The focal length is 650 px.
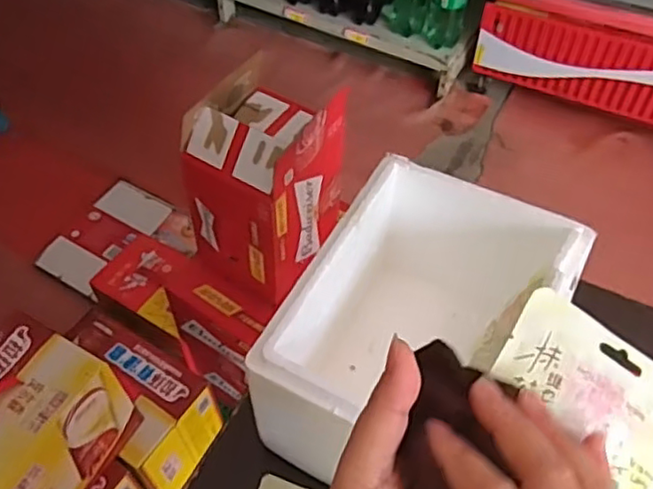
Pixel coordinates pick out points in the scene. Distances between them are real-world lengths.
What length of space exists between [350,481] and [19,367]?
0.718 meters

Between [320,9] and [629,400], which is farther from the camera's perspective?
[320,9]

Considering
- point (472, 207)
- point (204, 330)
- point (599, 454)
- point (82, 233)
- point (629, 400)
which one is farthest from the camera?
point (82, 233)

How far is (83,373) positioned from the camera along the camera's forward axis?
0.848 m

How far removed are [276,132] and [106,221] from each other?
2.779 feet

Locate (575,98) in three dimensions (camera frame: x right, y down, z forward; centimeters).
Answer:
(69.0, -40.5, 183.5)

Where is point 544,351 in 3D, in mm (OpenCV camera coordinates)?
(98, 48, 297)

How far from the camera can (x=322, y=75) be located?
6.950 feet

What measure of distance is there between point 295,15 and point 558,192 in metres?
0.951

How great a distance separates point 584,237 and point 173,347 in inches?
37.94

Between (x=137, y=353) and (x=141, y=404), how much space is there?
0.319 ft

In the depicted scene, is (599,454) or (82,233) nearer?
(599,454)

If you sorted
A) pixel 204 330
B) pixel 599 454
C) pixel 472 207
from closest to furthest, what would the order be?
pixel 599 454 → pixel 472 207 → pixel 204 330

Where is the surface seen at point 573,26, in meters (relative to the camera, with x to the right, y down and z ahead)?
(0.644, -0.571, 1.729)

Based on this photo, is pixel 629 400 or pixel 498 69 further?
pixel 498 69

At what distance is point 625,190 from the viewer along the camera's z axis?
71.69 inches

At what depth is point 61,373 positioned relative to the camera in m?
0.852

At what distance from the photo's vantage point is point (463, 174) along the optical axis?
5.867 ft

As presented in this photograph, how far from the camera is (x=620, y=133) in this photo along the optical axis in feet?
5.933

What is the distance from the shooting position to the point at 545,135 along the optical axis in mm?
1868

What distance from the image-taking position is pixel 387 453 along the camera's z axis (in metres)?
0.261

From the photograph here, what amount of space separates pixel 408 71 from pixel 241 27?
0.638 m

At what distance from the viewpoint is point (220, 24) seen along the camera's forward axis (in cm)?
222.4
